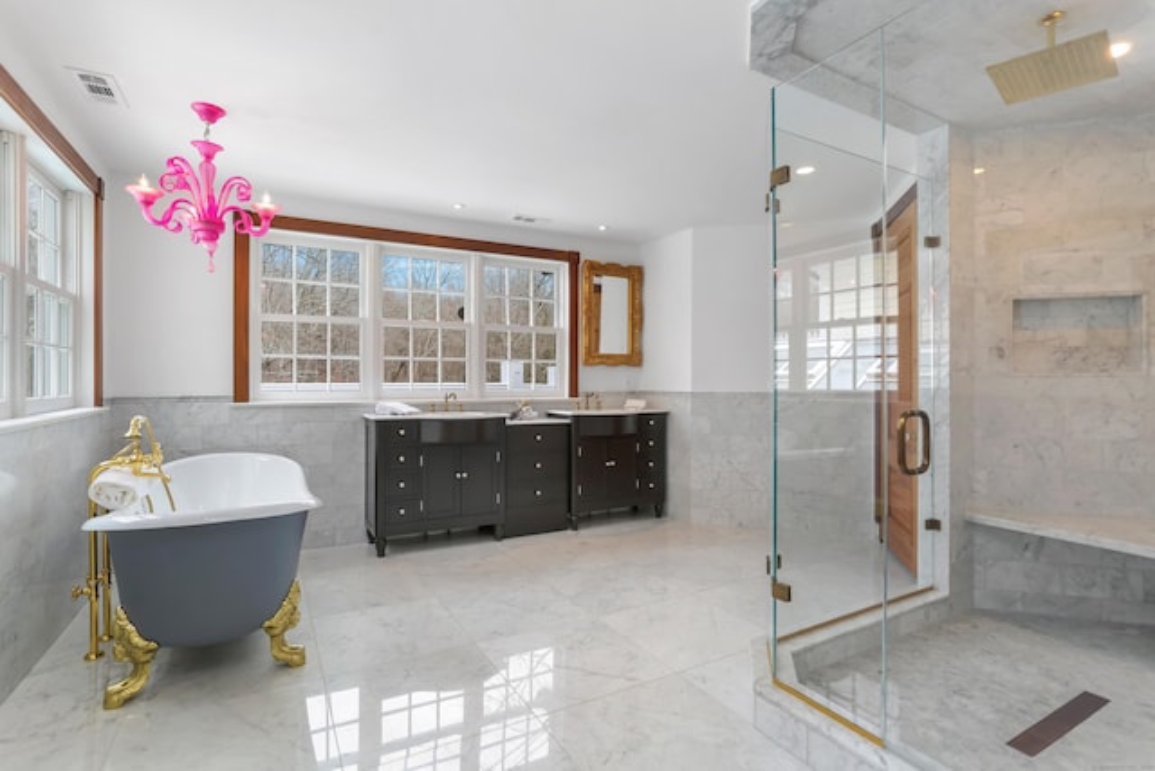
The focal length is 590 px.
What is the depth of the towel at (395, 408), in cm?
431.6
